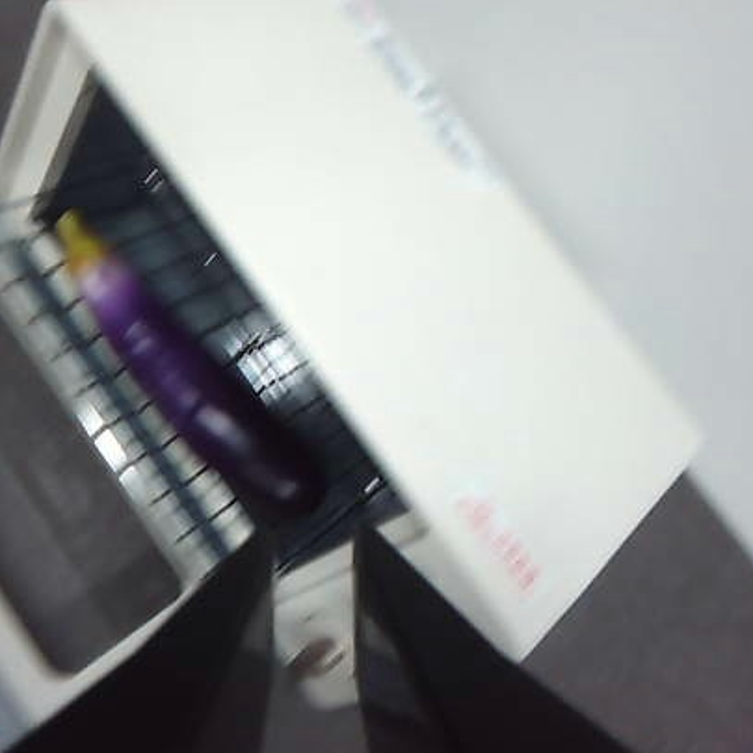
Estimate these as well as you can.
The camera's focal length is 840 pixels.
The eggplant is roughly 1.4 inches across.
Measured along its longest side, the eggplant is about 7.7 inches.
